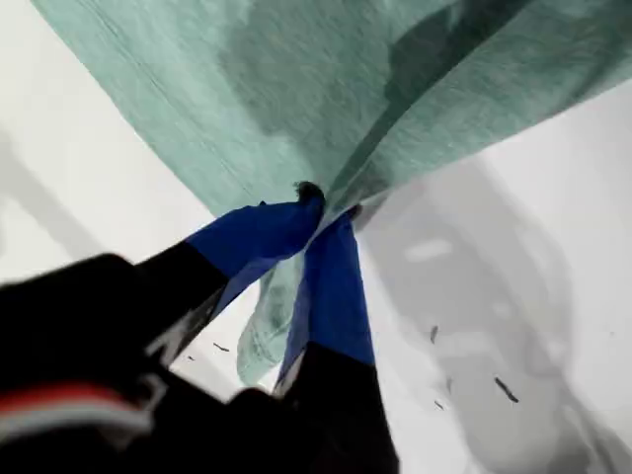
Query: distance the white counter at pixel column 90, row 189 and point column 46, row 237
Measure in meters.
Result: 0.066 m
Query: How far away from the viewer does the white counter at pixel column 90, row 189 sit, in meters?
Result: 0.246 m
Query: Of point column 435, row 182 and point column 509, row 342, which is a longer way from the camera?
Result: Point column 509, row 342
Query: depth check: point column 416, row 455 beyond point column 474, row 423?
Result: Yes
